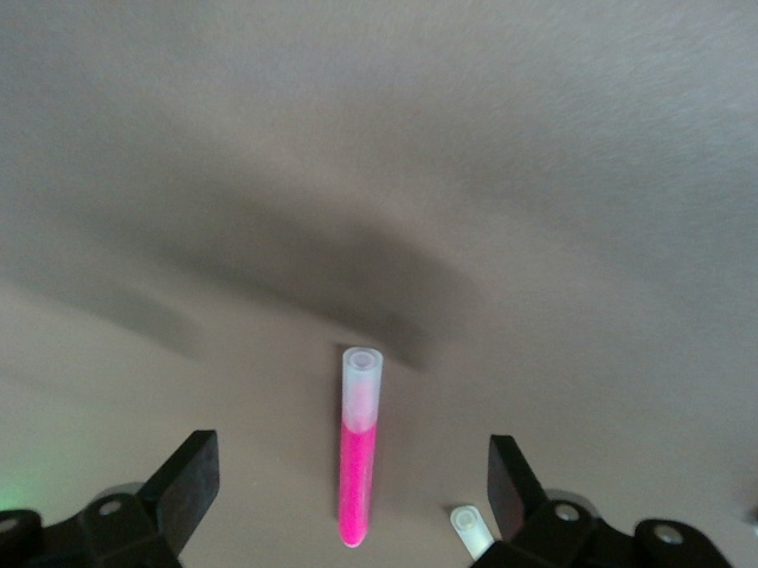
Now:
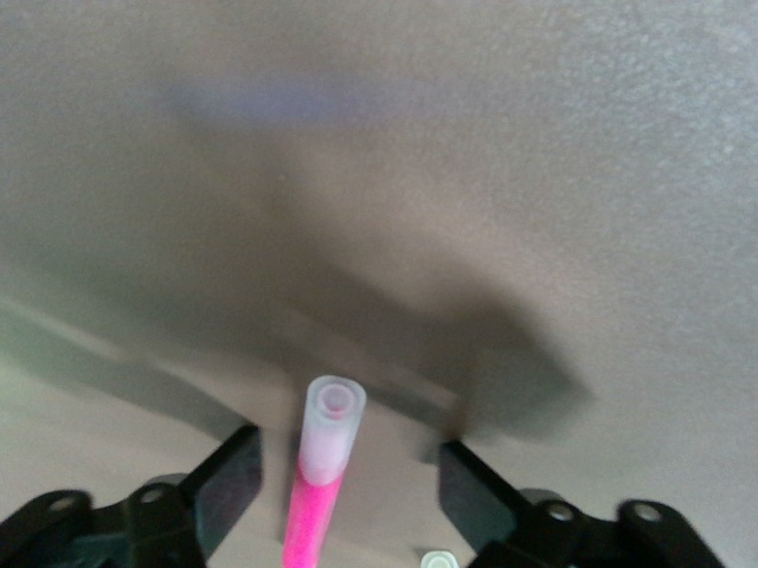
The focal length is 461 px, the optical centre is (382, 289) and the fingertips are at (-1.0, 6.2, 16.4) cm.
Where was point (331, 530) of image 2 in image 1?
[374, 477]
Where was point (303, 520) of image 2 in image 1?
[350, 464]
